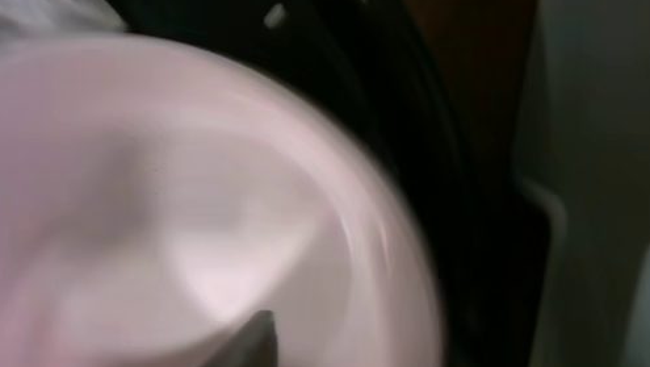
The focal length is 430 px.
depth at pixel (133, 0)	118 millimeters.
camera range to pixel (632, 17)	81 millimeters.
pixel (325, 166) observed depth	116 millimeters.
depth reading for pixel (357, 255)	121 millimeters.
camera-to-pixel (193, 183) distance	123 millimeters.
